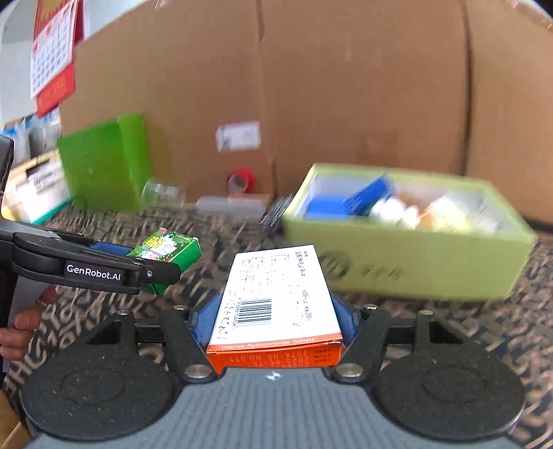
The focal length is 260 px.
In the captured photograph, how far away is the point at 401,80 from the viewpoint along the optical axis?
0.303 m

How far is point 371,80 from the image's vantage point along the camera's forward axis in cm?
31.8

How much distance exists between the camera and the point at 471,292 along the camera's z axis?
0.215 meters

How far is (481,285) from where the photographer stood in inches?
8.14

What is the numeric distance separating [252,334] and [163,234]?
172 millimetres

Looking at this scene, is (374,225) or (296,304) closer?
(296,304)

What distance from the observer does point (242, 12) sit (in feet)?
0.977

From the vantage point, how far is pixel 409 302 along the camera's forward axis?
23.7 centimetres

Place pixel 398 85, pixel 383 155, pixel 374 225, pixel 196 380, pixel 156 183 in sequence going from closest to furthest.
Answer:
pixel 196 380 < pixel 374 225 < pixel 398 85 < pixel 383 155 < pixel 156 183

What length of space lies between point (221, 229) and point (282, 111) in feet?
0.698

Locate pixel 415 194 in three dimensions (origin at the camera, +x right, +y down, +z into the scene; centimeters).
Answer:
(20.4, -5.5, 33.2)

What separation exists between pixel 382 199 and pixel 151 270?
23.0 centimetres

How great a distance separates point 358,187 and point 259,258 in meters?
0.254

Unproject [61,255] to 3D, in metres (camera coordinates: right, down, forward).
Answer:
(-0.109, 0.012, 0.097)

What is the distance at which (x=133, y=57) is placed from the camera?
371mm

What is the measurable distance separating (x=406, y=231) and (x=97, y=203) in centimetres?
60.9

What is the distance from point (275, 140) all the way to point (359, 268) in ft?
0.861

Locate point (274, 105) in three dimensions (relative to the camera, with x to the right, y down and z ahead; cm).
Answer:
(-0.2, -20.2, 37.6)

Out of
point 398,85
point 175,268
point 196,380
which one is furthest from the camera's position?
point 398,85

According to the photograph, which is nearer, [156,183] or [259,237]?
[259,237]

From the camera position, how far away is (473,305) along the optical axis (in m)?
0.212

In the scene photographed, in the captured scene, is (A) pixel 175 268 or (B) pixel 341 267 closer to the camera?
(A) pixel 175 268

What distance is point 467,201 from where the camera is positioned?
307mm
